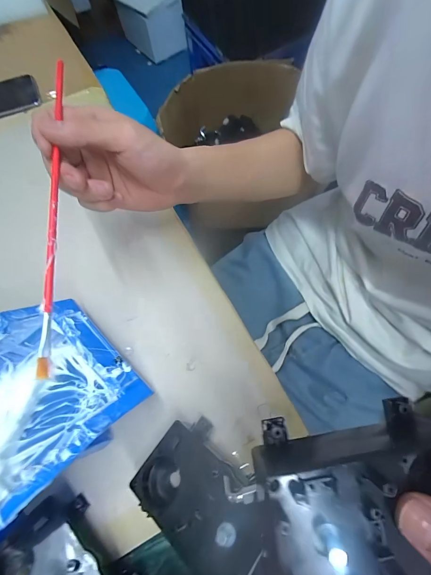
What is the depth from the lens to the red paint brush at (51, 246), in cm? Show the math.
Edges: (61, 59), (42, 380)
Actual span parallel to the image plane: about 23.1 cm
Apparent span = sqrt((61 - 42)^2 + (380 - 59)^2) = 322 px
Focal length: about 280 px
Depth = focal length * actual span / apparent span = 280 * 23.1 / 322 = 20.1 cm
